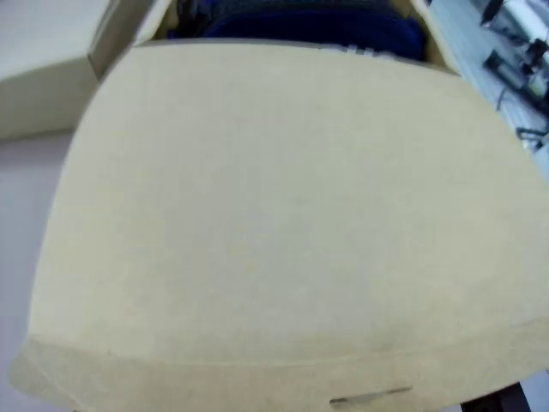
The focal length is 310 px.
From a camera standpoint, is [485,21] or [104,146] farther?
[485,21]

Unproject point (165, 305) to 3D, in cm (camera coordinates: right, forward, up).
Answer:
(-3.7, 9.9, -3.2)

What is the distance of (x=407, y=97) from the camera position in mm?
160

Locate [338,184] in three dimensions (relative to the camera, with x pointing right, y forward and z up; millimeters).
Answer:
(27, 127, 11)

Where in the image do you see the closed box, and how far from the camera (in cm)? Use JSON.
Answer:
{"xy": [43, 78], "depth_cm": 17.8}

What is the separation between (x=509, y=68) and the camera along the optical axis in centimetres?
51.0

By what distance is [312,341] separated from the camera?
96 mm

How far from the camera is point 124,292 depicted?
0.326 ft

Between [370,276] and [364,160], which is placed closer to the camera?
[370,276]

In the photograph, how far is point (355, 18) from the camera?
205mm

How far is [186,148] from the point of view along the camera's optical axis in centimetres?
13.2

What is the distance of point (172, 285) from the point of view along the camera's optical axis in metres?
0.103

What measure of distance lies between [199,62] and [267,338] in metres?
0.151

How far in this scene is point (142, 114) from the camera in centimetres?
14.1

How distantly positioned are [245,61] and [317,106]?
0.178ft

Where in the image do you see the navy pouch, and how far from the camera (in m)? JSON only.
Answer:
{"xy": [316, 27], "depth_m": 0.210}

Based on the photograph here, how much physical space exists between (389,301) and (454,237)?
1.69 inches

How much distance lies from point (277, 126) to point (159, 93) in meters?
0.067

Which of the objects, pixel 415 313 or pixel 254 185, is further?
pixel 254 185
